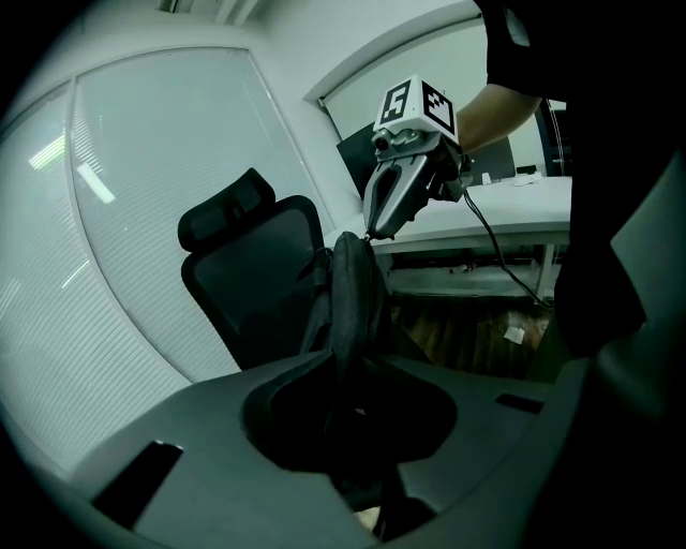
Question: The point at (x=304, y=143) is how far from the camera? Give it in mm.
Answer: Depth: 936 mm.

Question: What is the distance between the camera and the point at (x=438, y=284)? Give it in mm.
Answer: The point at (x=438, y=284) sits about 1299 mm away.

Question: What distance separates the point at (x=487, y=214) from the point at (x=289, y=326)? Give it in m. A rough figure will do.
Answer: approx 0.72 m

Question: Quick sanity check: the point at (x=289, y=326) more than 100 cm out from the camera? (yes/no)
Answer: no

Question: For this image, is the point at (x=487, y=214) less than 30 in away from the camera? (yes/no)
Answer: yes

